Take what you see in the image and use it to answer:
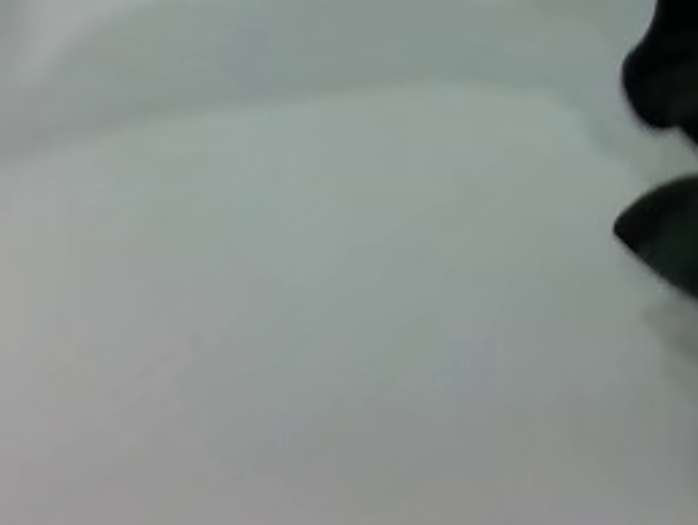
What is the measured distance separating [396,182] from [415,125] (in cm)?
2.6

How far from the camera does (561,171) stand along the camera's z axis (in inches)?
17.29

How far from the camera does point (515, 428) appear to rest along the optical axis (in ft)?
1.211

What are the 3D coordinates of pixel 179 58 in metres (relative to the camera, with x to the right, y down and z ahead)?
(-0.050, -0.061, 0.489)

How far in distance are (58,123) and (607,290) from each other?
0.166 meters

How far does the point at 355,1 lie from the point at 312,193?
94 millimetres

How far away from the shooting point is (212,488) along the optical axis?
1.199ft

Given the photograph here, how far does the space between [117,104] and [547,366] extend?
0.528ft

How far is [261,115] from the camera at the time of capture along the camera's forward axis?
0.466 meters

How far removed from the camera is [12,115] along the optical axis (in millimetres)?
472

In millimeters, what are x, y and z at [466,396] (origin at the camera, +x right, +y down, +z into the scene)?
(27, 31, 379)

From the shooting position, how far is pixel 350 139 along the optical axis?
1.493ft

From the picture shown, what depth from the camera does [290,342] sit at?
1.303 feet

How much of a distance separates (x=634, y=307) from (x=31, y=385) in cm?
14.4

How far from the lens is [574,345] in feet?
1.275

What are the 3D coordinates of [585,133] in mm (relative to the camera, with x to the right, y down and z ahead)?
(66, -36, 451)

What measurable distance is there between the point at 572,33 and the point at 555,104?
35mm

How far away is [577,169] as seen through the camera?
0.440 meters
